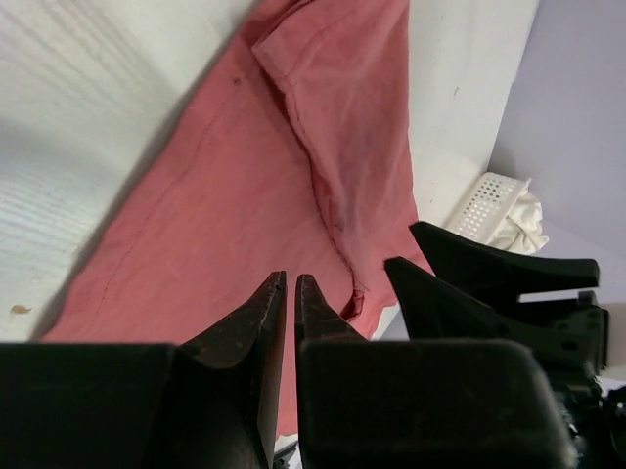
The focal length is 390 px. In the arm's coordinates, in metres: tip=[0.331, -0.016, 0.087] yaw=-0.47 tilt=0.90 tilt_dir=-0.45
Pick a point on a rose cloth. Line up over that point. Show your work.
Rose cloth: pixel (224, 185)
Where the gripper would land: (179, 203)
Offset right in the picture ≈ 0.027 m
Offset up in the picture ≈ -0.007 m (measured in the arm's xy plane; from this camera angle, the point appears above the landing spot)
Picture right, in the arm's axes = (cos(yaw), sin(yaw)) = (cos(-0.47), sin(-0.47)) = (0.892, -0.453)
Picture up, in the arm's axes = (-sin(yaw), cos(yaw)) = (0.453, 0.892)
Move = offset right * picture right + offset up * picture up = 0.027 * (0.892, -0.453) + (-0.007) * (0.453, 0.892) = (0.021, -0.018) m
New position = tip + move = (0.331, -0.016) + (0.021, -0.018) = (0.352, -0.034) m
Length of the move = sqrt(0.021^2 + (-0.018)^2) = 0.028 m
Lined up to begin with (within 0.02 m)? 0.028 >= 0.02, so no
